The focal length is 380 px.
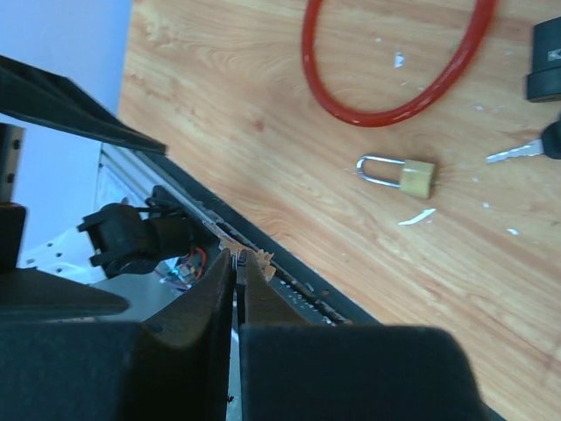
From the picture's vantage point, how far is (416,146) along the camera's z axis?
0.332 m

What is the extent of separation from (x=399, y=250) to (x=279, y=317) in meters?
0.293

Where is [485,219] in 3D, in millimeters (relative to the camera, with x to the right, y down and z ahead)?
(159, 7, 305)

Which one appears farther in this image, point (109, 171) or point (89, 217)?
point (109, 171)

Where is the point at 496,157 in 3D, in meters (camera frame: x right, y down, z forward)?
(0.162, -0.040, 0.293)

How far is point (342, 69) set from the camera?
14.47 inches

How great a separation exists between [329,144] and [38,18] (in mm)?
501

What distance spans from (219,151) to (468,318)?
340 millimetres

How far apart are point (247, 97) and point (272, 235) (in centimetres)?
16.8

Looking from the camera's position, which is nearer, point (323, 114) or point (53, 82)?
point (53, 82)

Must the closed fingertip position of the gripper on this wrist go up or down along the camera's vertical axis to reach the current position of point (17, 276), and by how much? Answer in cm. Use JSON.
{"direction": "down", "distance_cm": 2.0}

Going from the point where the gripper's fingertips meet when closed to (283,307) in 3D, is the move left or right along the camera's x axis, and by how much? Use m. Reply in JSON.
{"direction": "right", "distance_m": 0.017}

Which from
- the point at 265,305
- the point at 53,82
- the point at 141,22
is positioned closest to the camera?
the point at 265,305

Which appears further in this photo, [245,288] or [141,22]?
[141,22]

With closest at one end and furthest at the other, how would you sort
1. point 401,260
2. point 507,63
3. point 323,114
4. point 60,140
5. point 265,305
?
point 265,305 → point 507,63 → point 401,260 → point 323,114 → point 60,140

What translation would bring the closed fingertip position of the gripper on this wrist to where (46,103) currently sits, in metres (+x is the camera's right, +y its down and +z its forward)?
(-0.088, -0.066, 0.012)

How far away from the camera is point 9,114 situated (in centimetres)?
15.8

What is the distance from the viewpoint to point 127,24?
637 mm

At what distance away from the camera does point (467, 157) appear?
1.006 ft

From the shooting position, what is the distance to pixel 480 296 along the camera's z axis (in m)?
0.314

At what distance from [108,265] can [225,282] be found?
0.381 m

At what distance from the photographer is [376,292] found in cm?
37.5

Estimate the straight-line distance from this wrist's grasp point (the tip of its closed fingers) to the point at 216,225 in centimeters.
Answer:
38.2

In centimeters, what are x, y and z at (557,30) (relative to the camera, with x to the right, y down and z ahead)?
(17.0, -11.1, 24.3)

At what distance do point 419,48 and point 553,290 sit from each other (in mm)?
211

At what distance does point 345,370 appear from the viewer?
1.27 inches

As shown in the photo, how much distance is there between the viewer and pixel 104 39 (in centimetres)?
62.5
